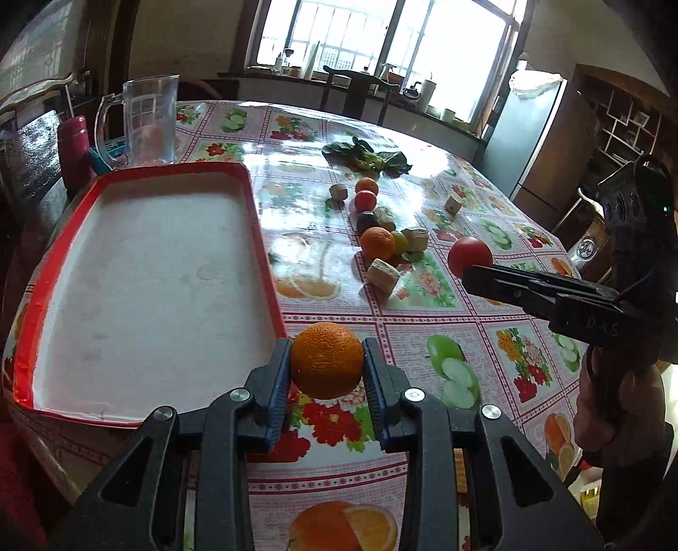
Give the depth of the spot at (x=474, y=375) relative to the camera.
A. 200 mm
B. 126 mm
A
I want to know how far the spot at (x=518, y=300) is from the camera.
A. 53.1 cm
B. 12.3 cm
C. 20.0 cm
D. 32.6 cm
B
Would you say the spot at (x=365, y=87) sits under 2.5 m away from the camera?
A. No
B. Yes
B
